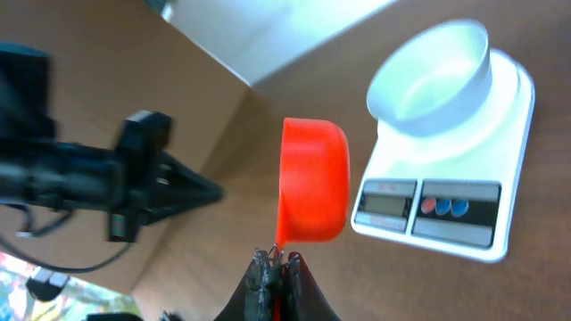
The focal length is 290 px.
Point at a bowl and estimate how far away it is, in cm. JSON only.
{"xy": [431, 83], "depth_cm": 32.5}
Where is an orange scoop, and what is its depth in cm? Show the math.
Position in the image: (314, 161)
Edges: (311, 241), (317, 120)
Apparent size = √((317 − 311)² + (241 − 120)²) = 121 px
Physical size ≈ 4.6 cm
Distance from the camera = focal length × physical size / apparent size = 290 × 4.6 / 121 = 11.0 cm
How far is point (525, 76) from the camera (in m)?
0.27
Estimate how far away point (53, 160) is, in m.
0.23
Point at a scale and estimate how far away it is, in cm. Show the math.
Position in the image: (434, 201)
Edges: (378, 130), (521, 162)
Apparent size = √((521 − 378)² + (162 − 130)²) = 147 px
Physical size ≈ 14.6 cm
Distance from the camera = focal length × physical size / apparent size = 290 × 14.6 / 147 = 28.8 cm
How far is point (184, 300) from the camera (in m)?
0.57
